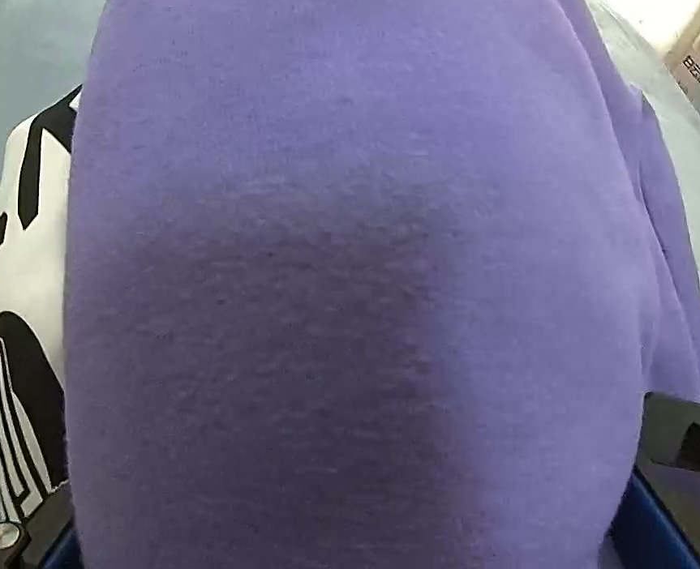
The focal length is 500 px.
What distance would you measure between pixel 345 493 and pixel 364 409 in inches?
0.42

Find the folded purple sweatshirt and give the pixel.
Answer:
(354, 267)

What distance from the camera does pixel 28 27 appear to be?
33.5cm

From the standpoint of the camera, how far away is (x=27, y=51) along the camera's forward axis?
12.73 inches

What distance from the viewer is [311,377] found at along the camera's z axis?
5.8 cm

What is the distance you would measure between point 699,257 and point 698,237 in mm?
42

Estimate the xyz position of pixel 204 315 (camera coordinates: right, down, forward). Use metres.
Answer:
(-0.018, 0.004, 0.060)

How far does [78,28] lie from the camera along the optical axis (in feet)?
1.16

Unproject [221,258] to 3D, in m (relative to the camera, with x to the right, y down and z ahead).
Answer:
(-0.016, -0.003, 0.061)

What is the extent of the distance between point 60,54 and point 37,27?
53 millimetres

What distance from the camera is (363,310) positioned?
60 mm

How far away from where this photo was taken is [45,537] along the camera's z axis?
2.85 inches

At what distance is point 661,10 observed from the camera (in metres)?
0.89

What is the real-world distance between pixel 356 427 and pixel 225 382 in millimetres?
17

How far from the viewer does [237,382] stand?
0.192 ft
